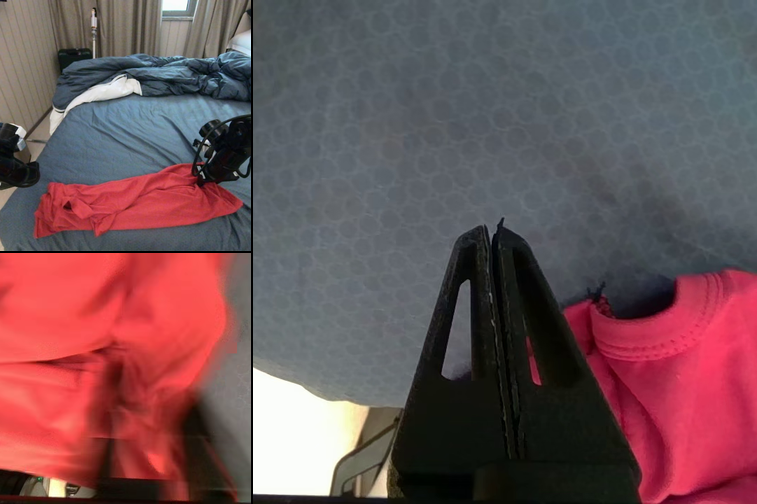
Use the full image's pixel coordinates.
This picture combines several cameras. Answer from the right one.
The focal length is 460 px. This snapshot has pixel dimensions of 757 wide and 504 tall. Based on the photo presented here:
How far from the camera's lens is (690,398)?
0.149 metres

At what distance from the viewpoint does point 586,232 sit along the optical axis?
0.501 ft

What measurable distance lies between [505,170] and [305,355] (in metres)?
0.111

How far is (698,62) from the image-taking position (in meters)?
0.148

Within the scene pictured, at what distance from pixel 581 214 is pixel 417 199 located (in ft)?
0.174

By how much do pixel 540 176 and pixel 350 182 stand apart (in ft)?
0.200

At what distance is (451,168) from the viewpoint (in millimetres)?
141

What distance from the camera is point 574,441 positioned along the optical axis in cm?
7.0

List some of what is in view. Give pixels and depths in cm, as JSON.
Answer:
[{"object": "ribbed collar", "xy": [645, 336], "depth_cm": 14.7}]

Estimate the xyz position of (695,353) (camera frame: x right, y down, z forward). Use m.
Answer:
(0.059, 0.032, 0.150)

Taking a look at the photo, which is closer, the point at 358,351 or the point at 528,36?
the point at 528,36

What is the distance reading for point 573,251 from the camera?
0.156 metres

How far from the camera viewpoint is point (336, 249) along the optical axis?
0.153m

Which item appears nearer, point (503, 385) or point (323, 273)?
point (503, 385)

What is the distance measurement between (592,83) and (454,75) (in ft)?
0.134

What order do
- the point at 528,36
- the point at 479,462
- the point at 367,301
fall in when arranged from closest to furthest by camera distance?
1. the point at 479,462
2. the point at 528,36
3. the point at 367,301

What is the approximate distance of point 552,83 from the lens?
0.134m

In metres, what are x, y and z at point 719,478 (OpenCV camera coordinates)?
(0.079, 0.084, 0.178)
